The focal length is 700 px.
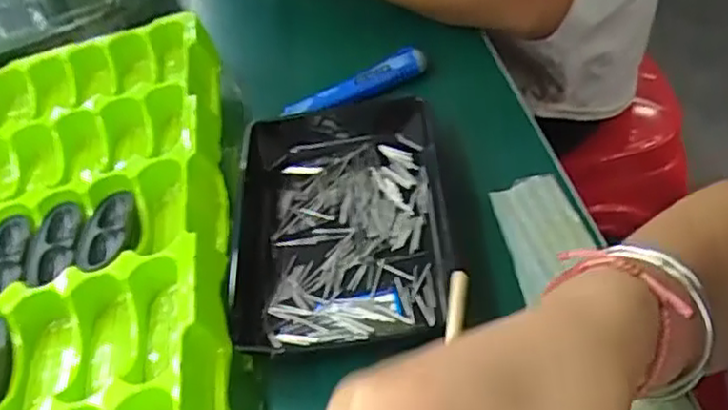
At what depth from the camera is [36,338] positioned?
0.364m

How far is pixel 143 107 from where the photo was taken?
1.522ft

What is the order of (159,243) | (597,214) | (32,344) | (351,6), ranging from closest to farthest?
(32,344) → (159,243) → (351,6) → (597,214)

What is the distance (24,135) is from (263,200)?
0.170 m

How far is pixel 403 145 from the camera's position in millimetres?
461

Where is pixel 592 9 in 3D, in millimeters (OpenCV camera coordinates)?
(193, -166, 589)

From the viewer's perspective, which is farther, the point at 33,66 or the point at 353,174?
the point at 33,66

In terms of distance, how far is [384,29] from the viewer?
613mm

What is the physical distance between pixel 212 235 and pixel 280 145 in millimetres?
106

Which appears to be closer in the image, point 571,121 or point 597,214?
point 571,121

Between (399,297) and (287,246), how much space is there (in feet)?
0.267

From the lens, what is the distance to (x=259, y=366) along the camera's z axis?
0.358 meters

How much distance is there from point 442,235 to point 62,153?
0.855 feet

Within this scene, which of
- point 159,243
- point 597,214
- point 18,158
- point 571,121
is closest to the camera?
point 159,243

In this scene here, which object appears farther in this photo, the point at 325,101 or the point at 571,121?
the point at 571,121

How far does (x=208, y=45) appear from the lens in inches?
19.91

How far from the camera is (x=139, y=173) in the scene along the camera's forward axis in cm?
40.9

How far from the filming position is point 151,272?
0.357m

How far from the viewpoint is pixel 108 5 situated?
0.610 m

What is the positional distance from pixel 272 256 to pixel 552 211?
166mm

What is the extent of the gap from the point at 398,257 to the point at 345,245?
0.034 metres

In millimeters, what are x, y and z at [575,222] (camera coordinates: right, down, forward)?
(119, 10, 393)

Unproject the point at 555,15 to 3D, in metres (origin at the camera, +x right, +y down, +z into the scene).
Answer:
(0.175, -0.174, 0.639)
